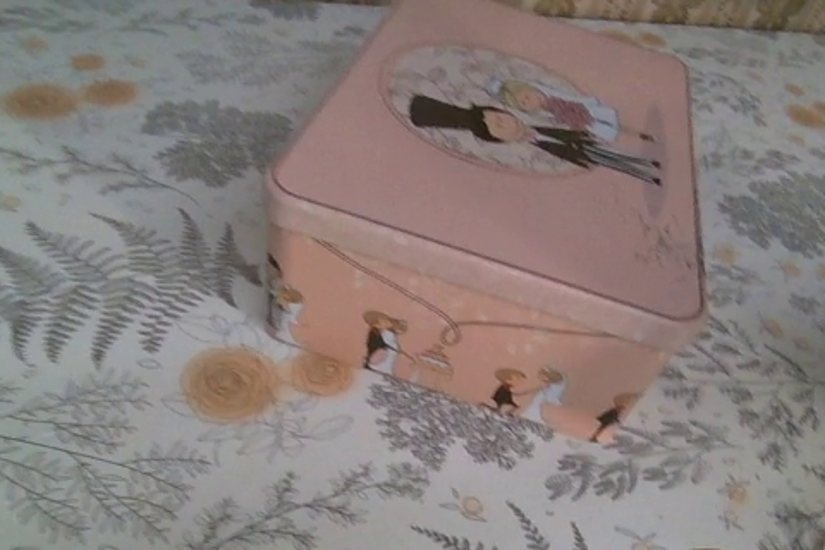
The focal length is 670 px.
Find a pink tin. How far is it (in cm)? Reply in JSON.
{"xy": [485, 232], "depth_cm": 25.8}
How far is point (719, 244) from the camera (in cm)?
43.8
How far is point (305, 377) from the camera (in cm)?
30.2
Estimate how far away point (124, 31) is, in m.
0.466
